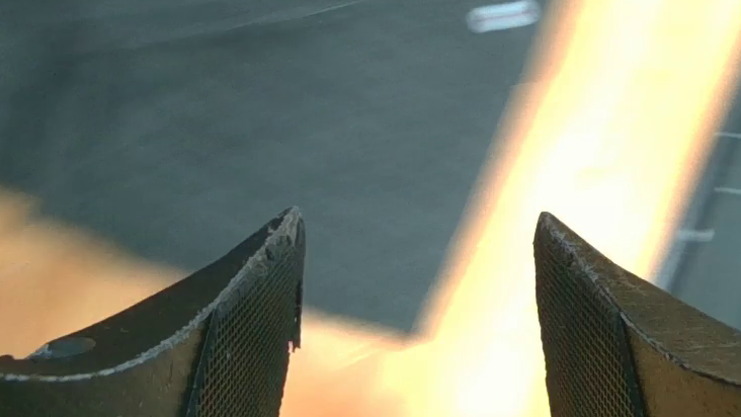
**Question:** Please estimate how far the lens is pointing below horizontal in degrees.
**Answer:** Around 64°.

